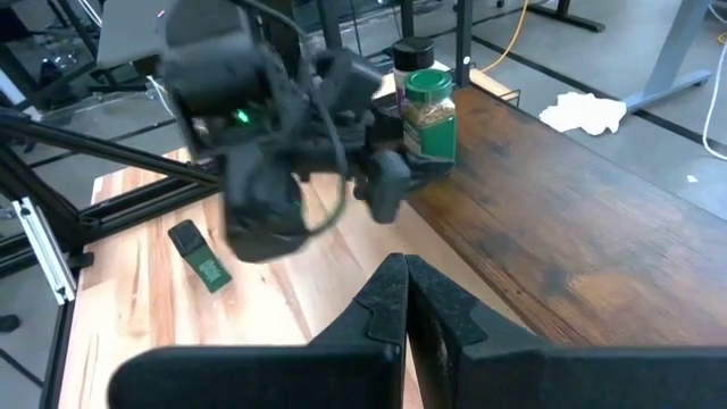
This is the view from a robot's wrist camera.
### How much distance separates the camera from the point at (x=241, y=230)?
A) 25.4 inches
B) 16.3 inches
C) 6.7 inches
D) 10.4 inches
D

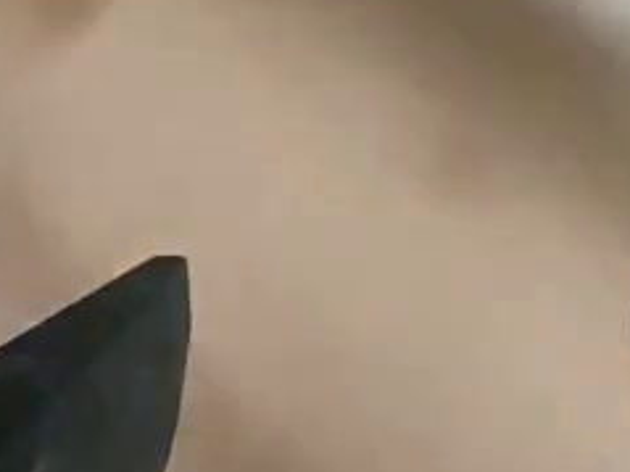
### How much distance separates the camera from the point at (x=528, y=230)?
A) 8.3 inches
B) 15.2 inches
A

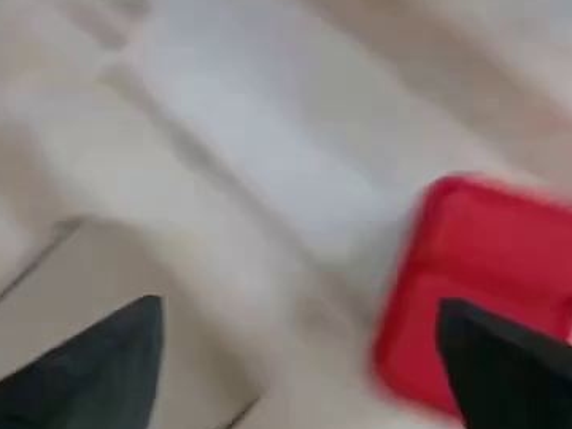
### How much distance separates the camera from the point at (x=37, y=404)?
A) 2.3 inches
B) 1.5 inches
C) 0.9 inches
A

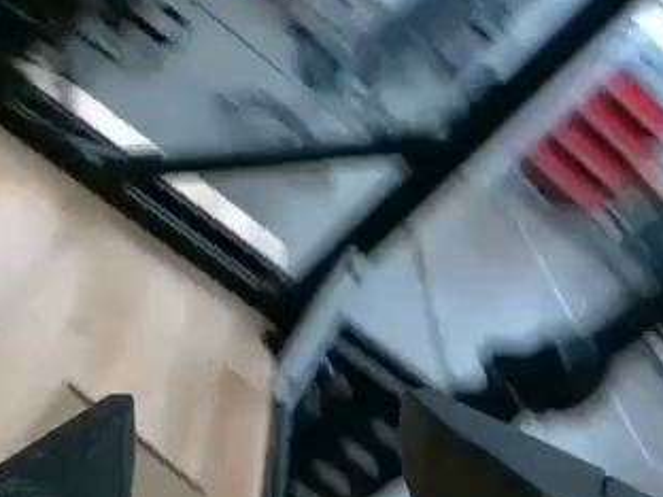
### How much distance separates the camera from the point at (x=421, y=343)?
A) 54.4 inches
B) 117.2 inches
B

